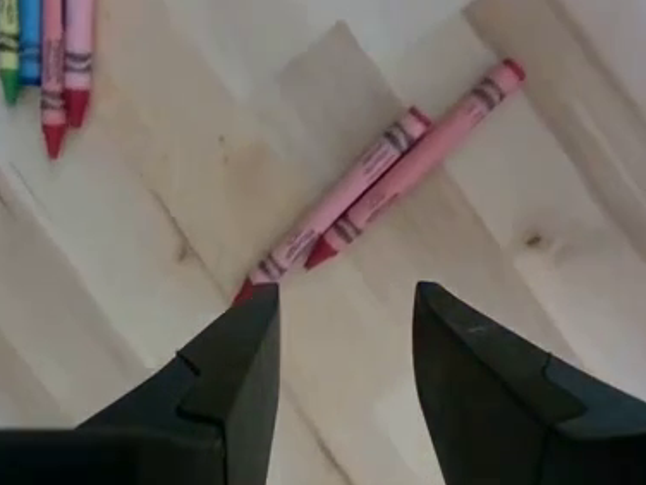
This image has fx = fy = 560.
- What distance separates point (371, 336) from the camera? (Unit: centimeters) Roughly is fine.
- 20 cm
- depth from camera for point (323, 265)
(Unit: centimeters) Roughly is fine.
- 19 cm
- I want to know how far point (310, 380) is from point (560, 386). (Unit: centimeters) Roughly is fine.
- 14 cm
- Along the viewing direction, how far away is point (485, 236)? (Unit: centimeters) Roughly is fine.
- 18 cm
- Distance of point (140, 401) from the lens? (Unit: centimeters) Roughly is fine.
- 6 cm
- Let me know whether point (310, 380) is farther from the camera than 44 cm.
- No
